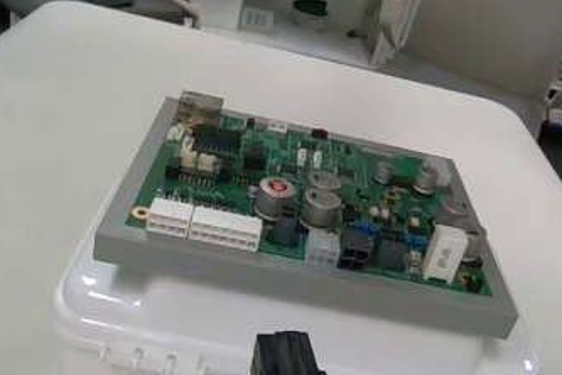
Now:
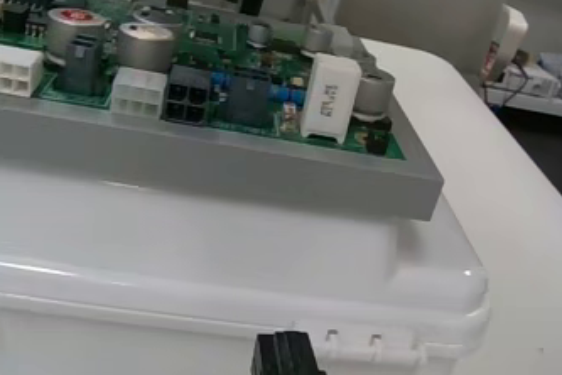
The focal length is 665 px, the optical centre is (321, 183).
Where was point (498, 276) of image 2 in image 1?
[550, 336]
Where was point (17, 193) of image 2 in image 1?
[240, 307]
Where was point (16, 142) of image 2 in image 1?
[246, 280]
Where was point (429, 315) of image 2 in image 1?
out of view
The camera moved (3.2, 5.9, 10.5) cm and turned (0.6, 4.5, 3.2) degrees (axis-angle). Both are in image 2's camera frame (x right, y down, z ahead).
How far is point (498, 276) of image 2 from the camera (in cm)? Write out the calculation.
Same point in image 1: (550, 336)
Lens distortion: small
Without the rotation = (550, 336) rotated by (-0.6, -4.5, -3.2) degrees = (502, 328)
Disparity in y = 328 - 276 = 52 px
Pixels from centre = 328 - 183 = 145 px
Depth = (focal length * move down - pixels from centre * move ahead) / disparity = (665 * 5.9 - 145 * 10.5) / 52 = (3923.5 - 1522.5) / 52 = 2401 / 52 = 46.2 cm
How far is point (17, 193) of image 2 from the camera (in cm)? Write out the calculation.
Same point in image 1: (240, 307)
Lens distortion: small
Without the rotation = (240, 307) rotated by (-0.6, -4.5, -3.2) degrees = (194, 322)
Disparity in x = 194 - 17 = 177 px
Pixels from centre = 194 - 321 = -127 px
Depth = (focal length * move right - pixels from centre * move ahead) / disparity = (665 * 3.2 - (-127) * 10.5) / 177 = (2128 - (-1333.5)) / 177 = 3461.5 / 177 = 19.6 cm
